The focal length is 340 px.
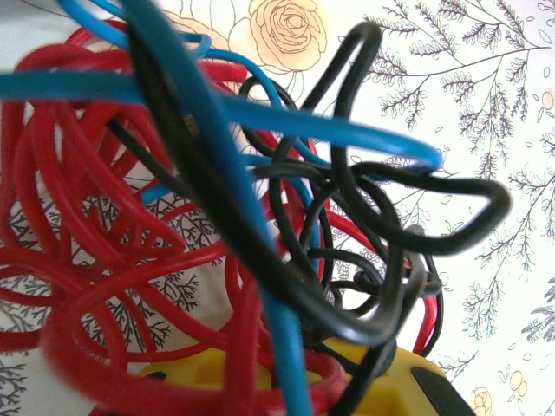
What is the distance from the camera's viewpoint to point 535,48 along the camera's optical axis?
0.16 meters

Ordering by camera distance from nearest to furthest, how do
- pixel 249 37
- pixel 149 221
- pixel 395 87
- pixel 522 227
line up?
pixel 149 221, pixel 249 37, pixel 395 87, pixel 522 227

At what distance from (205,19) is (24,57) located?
45mm

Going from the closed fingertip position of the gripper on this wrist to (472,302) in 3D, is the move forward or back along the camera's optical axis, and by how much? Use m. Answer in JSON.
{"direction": "forward", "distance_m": 0.042}

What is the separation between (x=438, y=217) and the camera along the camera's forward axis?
129mm

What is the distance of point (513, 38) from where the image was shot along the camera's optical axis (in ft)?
0.50

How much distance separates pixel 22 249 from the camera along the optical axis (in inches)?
2.61

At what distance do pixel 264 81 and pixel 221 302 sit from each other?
6.3cm

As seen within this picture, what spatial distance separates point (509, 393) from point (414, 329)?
0.210 ft

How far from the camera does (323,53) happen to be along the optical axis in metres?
0.11

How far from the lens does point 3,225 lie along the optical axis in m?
0.07

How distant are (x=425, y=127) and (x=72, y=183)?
0.383ft

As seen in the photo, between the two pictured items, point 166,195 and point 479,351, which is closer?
point 166,195

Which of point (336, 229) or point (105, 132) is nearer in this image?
point (105, 132)

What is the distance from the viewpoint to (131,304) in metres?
0.08

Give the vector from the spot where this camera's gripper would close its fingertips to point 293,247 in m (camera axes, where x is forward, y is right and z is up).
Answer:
(-0.022, 0.001, 0.026)

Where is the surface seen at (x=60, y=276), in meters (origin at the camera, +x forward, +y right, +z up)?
(0.065, -0.043, -0.013)

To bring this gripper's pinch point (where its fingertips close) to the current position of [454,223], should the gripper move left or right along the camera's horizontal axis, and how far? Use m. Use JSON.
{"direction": "right", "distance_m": 0.067}

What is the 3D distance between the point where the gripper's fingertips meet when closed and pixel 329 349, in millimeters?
25

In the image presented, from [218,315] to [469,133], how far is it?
121 mm

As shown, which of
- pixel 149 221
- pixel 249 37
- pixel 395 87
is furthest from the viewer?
pixel 395 87

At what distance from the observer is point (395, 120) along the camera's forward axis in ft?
0.40

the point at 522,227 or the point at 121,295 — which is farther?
the point at 522,227

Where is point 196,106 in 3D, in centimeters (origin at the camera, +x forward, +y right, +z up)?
(3.4, -0.9, 1.0)

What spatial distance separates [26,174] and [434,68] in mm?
136

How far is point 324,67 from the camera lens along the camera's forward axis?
0.360 feet

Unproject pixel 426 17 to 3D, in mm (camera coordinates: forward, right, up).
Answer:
(129, 56, 74)
